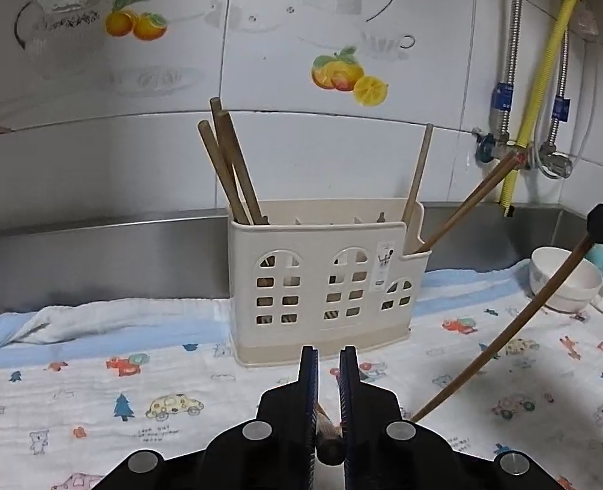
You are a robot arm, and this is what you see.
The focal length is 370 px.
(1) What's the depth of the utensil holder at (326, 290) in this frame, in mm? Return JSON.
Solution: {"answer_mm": 323}
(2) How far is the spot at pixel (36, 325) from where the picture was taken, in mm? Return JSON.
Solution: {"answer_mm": 321}
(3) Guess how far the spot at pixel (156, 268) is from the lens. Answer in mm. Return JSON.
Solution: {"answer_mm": 378}
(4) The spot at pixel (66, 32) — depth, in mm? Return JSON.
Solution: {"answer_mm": 272}
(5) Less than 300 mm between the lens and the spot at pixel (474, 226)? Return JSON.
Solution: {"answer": false}
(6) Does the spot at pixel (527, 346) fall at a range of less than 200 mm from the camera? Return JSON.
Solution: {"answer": false}
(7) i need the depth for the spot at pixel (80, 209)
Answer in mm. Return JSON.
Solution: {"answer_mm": 352}
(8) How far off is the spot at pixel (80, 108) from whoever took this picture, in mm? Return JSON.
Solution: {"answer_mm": 312}
